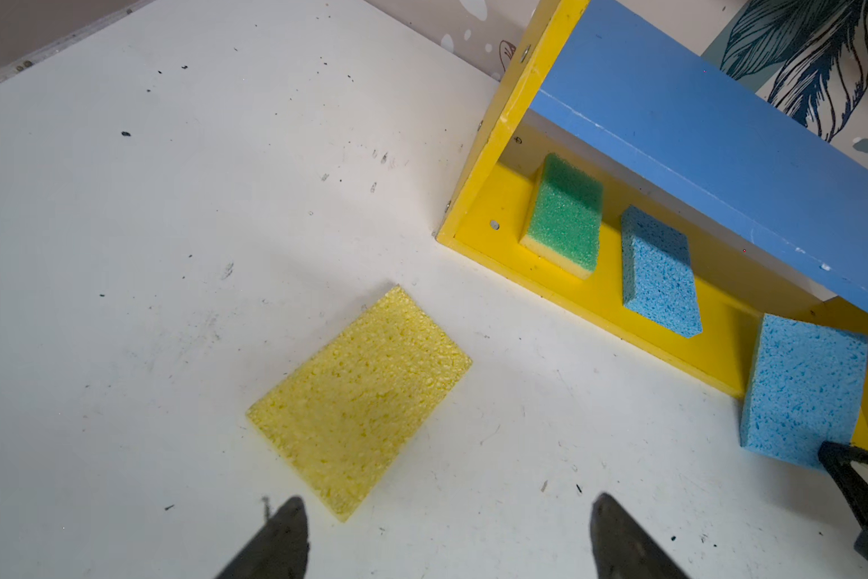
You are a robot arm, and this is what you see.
[request] If my eyes are on the blue sponge at (810, 361) and I'm where the camera is, should I glance left or right to spot the green sponge at (559, 237)?
[reply] left
[request] If a tool sweeps the green sponge at (559, 237) rightward in the camera image, does the green sponge at (559, 237) get closer to the blue sponge at (810, 361)?
[reply] yes
[request] If the camera focused exactly on the green sponge at (559, 237), would the yellow sponge at (339, 417) be blurred because it lies in front of the focus or behind the focus?
[reply] in front of the focus
